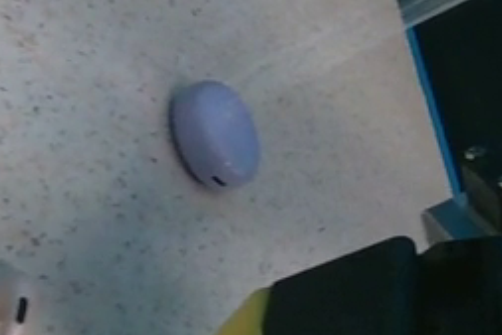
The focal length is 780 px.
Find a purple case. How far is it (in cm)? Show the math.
Position in the image: (213, 131)
Opposite edges: (196, 81), (231, 186)
Apparent span = sqrt((231 - 196)^2 + (186 - 81)^2) = 111 px
Real span: about 4.8 cm
Distance from the camera = focal length * real span / apparent span = 780 * 4.8 / 111 = 33.7 cm
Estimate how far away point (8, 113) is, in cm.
25.3
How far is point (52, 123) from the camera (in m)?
0.269
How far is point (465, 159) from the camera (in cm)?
24.0
